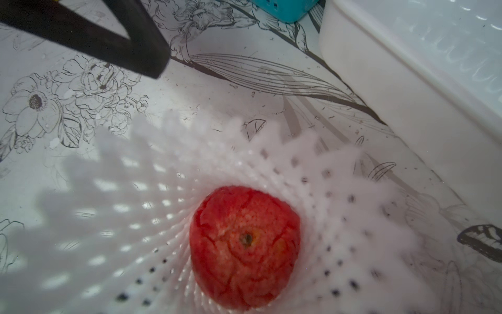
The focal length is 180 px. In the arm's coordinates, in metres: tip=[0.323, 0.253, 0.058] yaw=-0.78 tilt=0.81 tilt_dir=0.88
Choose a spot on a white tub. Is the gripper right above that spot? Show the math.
White tub: pixel (414, 82)
Going straight down, the gripper lands at: (247, 254)
Offset right in the image ≈ 0.099 m
Offset up in the image ≈ 0.089 m
Image right, in the arm's axes = (cos(yaw), sin(yaw)) = (cos(-0.78), sin(-0.78)) = (0.711, -0.703)
Image up, in the arm's axes = (-sin(yaw), cos(yaw)) = (0.703, 0.711)
Move = offset right · image right + offset up · image up = 0.099 · (0.711, -0.703) + 0.089 · (0.703, 0.711) = (0.133, -0.006) m
Goal = tip + move = (0.323, 0.253) + (0.133, -0.006) = (0.456, 0.247) m
Length of the move = √(0.133² + (-0.006)²) = 0.133 m
Lined up (within 0.02 m)? 0.133 ≥ 0.02, so no
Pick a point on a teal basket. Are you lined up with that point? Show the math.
Teal basket: pixel (288, 10)
Going straight down, the gripper lands at: (247, 254)
Offset right in the image ≈ 0.039 m
Offset up in the image ≈ 0.202 m
Image right, in the arm's axes = (cos(yaw), sin(yaw)) = (cos(-0.78), sin(-0.78)) = (0.711, -0.703)
Image up, in the arm's axes = (-sin(yaw), cos(yaw)) = (0.703, 0.711)
Move = offset right · image right + offset up · image up = 0.039 · (0.711, -0.703) + 0.202 · (0.703, 0.711) = (0.170, 0.116) m
Goal = tip + move = (0.323, 0.253) + (0.170, 0.116) = (0.493, 0.369) m
Length of the move = √(0.170² + 0.116²) = 0.206 m
Lined up (within 0.02 m)? 0.206 ≥ 0.02, so no
